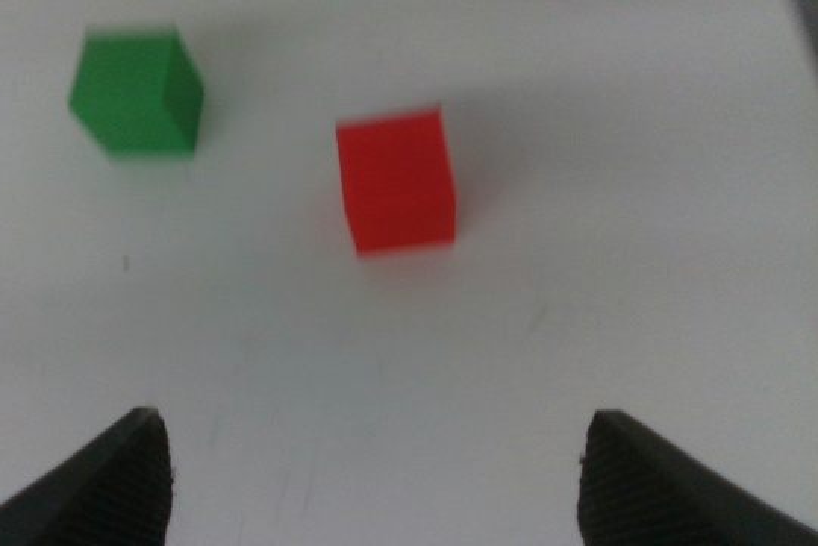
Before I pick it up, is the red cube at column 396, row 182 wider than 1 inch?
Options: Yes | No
Yes
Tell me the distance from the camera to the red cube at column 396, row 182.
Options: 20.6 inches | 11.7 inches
11.7 inches
